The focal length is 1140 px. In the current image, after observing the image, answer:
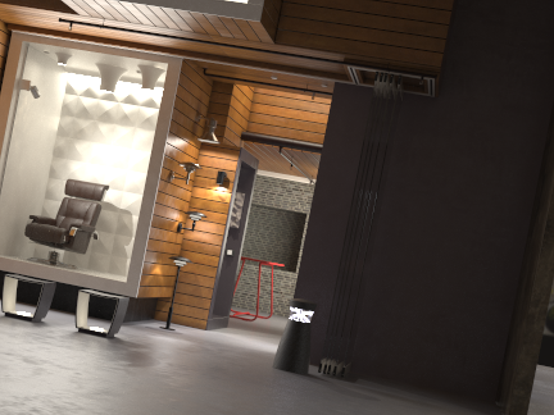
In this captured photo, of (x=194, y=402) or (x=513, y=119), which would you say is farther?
(x=513, y=119)

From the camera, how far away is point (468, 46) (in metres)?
12.2

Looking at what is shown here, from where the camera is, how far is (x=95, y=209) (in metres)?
13.7

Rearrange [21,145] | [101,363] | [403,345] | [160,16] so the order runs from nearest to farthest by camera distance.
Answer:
[101,363] → [160,16] → [403,345] → [21,145]

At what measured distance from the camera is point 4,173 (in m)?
12.9

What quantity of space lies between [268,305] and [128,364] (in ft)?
43.1

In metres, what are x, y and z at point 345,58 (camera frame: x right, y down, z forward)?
(0.66, -1.44, 11.15)

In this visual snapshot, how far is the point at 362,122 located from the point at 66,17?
3316 mm

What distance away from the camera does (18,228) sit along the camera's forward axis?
44.7 feet

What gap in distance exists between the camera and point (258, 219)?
22870 millimetres

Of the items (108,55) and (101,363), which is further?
(108,55)

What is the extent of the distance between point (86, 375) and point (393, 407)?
292 centimetres

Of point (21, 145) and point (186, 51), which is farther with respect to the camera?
point (21, 145)

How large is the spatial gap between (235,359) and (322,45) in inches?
123

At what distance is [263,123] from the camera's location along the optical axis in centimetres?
1550

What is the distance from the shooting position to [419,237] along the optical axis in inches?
478

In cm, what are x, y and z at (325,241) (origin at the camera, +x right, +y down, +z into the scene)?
(51, 37, 1227)

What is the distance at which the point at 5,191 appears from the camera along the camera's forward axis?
1301 centimetres

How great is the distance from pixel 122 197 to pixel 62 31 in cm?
252

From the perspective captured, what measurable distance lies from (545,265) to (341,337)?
2.10m

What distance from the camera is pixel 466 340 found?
1199cm

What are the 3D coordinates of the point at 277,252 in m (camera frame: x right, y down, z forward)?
(0.01, 0.91, 22.76)

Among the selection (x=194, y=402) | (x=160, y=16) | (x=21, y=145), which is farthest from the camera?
(x=21, y=145)
